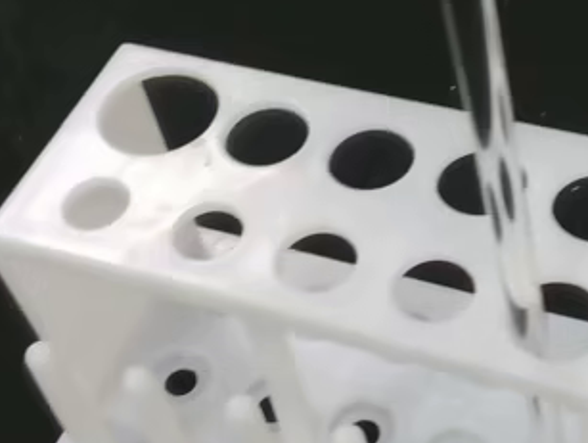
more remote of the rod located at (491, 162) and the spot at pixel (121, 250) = spot at pixel (121, 250)
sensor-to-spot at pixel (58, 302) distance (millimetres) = 308
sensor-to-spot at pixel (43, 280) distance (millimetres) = 299
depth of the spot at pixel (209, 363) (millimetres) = 363
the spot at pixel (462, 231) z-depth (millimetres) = 267
